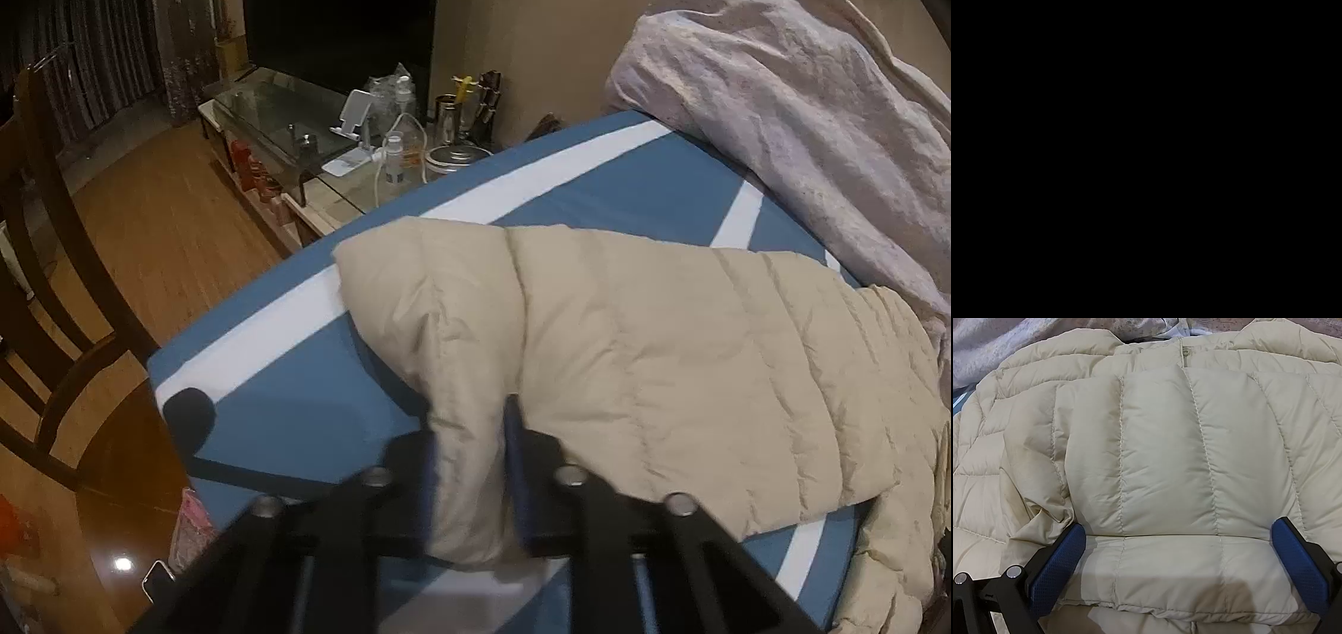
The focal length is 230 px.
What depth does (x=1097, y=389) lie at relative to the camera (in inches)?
4.83

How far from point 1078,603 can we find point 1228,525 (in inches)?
3.04

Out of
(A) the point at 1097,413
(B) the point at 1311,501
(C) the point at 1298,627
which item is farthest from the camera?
(A) the point at 1097,413

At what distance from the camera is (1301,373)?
0.466ft

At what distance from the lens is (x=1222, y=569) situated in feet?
0.270

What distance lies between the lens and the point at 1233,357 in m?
0.156

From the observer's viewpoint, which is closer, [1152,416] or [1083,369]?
[1152,416]

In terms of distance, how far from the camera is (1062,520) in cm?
10.3

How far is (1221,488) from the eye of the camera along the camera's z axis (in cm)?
10.2

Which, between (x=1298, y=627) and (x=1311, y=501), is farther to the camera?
(x=1311, y=501)

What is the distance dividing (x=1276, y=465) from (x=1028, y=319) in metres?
0.361

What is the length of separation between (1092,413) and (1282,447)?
4.19 inches

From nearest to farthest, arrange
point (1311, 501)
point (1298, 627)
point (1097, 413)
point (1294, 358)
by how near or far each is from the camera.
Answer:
point (1298, 627)
point (1311, 501)
point (1097, 413)
point (1294, 358)

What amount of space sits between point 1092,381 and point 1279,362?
152 mm

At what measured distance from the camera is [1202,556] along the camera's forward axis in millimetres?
88

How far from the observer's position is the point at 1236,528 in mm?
97

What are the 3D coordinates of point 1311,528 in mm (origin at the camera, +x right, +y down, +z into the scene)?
(79, 28, 88)

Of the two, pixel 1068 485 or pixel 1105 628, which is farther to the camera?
pixel 1068 485

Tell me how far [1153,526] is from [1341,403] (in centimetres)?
14.9

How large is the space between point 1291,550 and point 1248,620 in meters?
0.034

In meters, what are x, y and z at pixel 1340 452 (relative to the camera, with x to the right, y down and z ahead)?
(0.110, -0.011, 0.094)

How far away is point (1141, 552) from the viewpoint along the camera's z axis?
0.096 meters

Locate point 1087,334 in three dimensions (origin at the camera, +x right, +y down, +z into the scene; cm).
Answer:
(-6.9, -14.5, 19.8)
